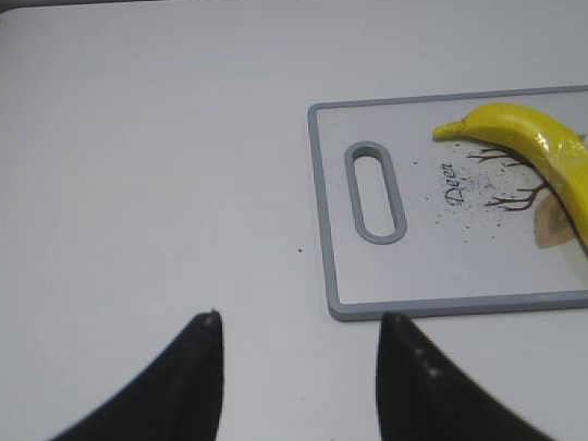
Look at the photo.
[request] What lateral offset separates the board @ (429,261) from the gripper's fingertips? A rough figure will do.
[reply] 4 inches right.
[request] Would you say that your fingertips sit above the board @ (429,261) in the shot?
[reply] No.
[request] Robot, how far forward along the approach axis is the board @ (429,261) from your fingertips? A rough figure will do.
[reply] 10 inches.
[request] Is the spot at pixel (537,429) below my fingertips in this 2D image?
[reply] Yes.
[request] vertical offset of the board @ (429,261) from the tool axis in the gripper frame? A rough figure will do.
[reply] 4 inches down.
